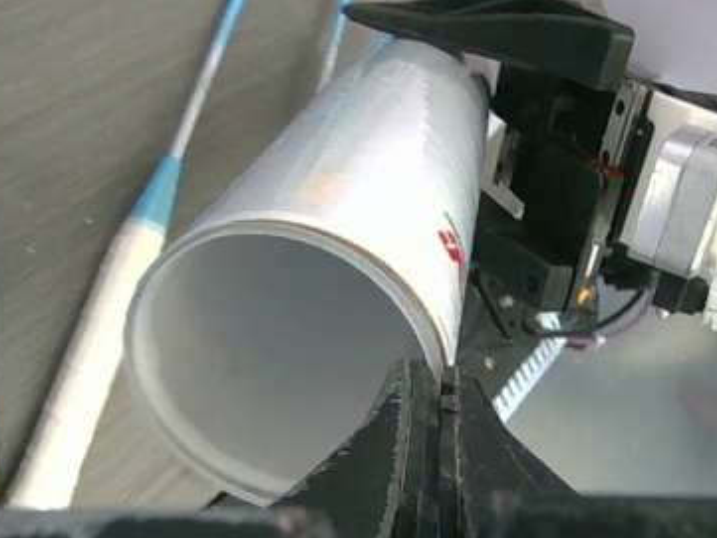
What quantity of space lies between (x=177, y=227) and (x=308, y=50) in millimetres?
164

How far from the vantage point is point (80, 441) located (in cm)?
40.9

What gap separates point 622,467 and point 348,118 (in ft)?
2.06

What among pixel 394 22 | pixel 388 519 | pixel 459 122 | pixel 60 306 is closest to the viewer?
pixel 388 519

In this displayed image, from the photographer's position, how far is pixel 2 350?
0.41 metres

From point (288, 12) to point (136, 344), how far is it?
421 millimetres

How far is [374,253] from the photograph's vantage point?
151mm

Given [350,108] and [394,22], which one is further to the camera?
[394,22]

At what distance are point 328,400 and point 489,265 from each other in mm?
153

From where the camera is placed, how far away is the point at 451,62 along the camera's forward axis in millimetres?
304

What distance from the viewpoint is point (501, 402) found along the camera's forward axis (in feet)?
2.08

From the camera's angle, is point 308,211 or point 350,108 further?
point 350,108

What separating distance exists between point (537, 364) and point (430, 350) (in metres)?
0.55

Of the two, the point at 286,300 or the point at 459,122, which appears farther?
the point at 459,122

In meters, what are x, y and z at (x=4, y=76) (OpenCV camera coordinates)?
(-0.182, -0.100, 0.426)

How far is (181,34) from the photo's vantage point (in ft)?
1.61

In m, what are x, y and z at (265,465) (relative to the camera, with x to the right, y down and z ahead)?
(-0.021, 0.044, 0.179)

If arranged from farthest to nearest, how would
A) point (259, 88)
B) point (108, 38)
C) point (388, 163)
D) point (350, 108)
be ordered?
point (259, 88)
point (108, 38)
point (350, 108)
point (388, 163)

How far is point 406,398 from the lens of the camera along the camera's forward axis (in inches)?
4.54

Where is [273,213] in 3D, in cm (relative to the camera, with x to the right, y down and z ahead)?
(-1.6, -1.1, 15.7)

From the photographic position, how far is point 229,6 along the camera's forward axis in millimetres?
508

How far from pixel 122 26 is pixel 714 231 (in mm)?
363

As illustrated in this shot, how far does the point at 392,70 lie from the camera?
10.51 inches
